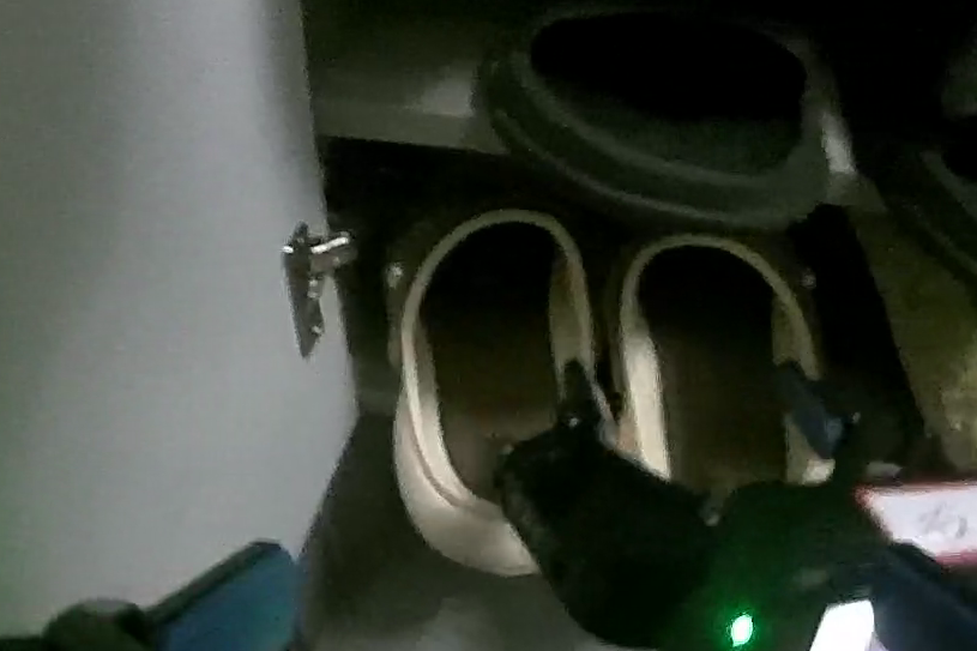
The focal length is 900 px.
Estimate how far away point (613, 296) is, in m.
0.41
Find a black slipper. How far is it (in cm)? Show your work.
Position in the image: (658, 113)
Endpoints: (485, 105), (821, 128)
Size in pixels = √((821 - 485)² + (128 - 105)²) = 337 px
Actual size ≈ 12.2 cm
Depth = focal length × actual size / size in pixels = 900 × 12.2 / 337 = 32.6 cm
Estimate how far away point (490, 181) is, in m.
0.41
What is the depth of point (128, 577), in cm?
26.1
